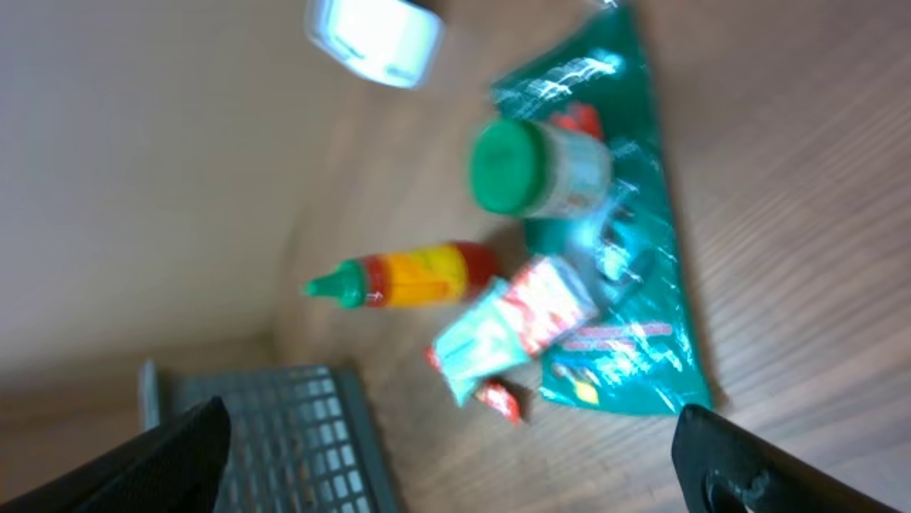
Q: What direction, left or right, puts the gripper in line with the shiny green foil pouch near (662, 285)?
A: Hmm, right.
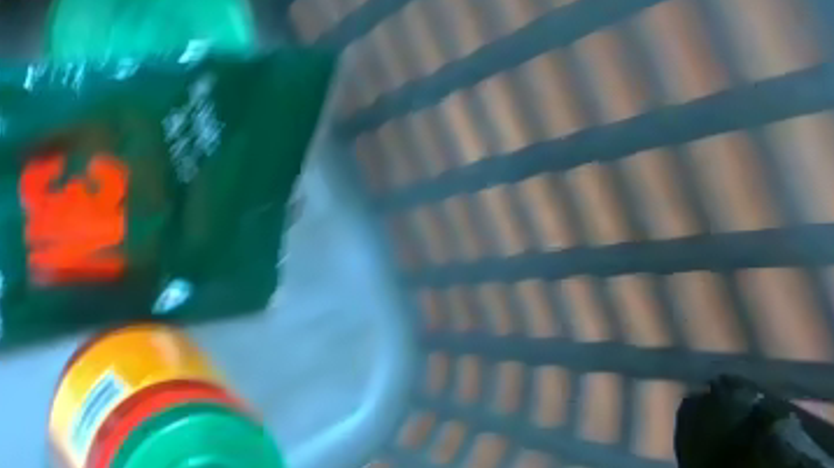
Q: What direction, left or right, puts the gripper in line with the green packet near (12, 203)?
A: Hmm, left.
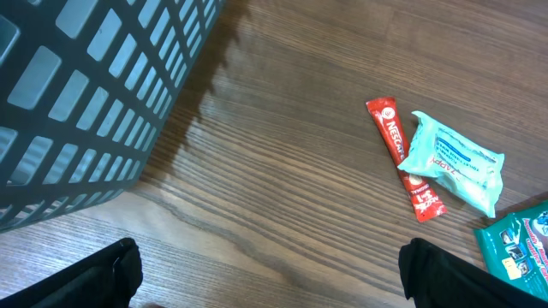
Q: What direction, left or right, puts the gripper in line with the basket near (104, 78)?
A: Hmm, left.
